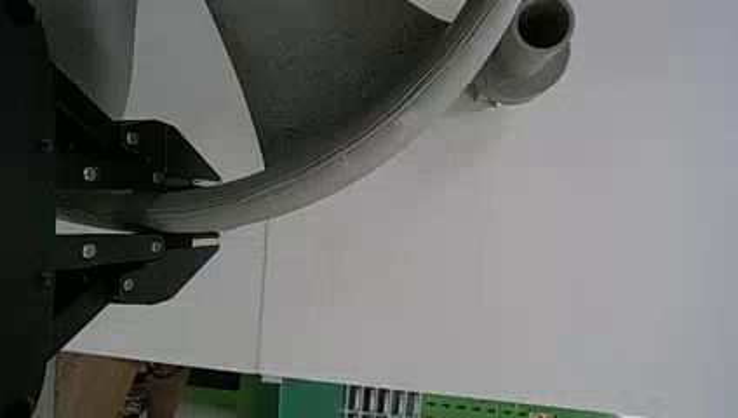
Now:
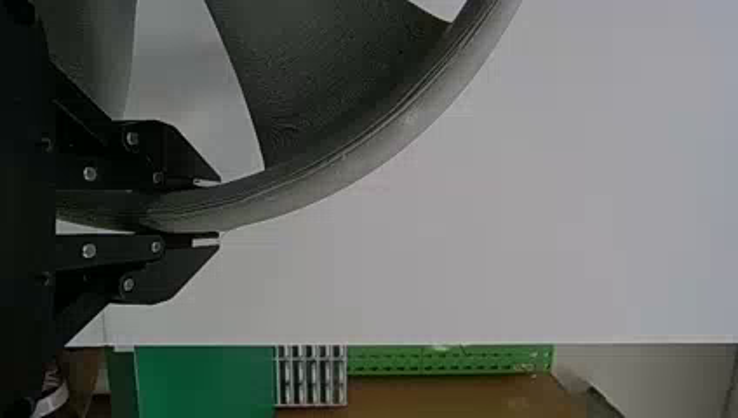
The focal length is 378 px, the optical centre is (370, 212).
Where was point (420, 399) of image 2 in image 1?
out of view
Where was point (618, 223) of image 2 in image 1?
out of view
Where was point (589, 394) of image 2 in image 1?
out of view
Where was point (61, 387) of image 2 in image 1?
[143, 414]
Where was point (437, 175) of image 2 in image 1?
[635, 214]
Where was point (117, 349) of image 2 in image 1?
[264, 378]
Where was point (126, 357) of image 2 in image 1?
[271, 389]
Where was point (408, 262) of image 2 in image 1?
[596, 310]
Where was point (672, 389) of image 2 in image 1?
out of view
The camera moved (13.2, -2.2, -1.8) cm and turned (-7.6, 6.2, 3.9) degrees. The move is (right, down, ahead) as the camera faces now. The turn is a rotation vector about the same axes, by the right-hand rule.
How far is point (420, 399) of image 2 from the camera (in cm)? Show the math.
Same point in image 1: out of view, so can't triangulate
Estimated depth ≈ 125.2 cm
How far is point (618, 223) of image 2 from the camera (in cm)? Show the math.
Same point in image 1: out of view, so can't triangulate
Estimated depth ≈ 38.6 cm
